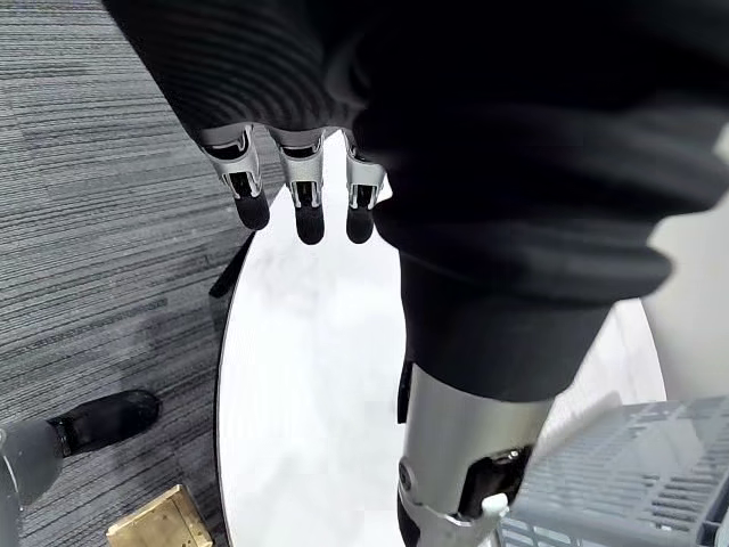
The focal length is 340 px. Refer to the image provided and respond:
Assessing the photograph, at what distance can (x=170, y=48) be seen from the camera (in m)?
0.067

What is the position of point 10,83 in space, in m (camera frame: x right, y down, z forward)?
(-0.609, -0.337, 0.557)

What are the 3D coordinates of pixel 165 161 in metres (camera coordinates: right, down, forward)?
(-0.393, -0.233, 0.647)

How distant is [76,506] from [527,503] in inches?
24.17

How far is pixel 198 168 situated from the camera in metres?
0.674

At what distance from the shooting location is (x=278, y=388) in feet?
0.835

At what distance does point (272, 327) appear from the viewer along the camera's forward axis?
26.2 centimetres

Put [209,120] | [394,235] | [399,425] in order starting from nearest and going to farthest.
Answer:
[394,235]
[209,120]
[399,425]

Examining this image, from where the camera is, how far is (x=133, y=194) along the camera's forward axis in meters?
0.612

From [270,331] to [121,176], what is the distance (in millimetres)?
558

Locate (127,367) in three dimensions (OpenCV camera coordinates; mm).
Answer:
(-400, 134, 555)

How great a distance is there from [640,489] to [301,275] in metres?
0.332

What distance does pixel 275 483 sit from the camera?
0.239 metres

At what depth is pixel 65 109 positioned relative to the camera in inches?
23.22

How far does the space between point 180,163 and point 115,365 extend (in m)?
0.381

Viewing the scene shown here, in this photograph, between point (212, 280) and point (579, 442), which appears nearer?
point (579, 442)

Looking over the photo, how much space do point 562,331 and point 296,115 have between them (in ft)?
0.245

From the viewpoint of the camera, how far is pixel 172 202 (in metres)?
0.639

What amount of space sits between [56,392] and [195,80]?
649 mm

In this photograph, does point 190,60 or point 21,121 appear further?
point 21,121

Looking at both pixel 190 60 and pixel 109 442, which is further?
pixel 109 442

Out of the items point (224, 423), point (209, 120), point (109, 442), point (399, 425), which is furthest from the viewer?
point (109, 442)

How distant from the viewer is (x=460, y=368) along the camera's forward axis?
0.070 meters
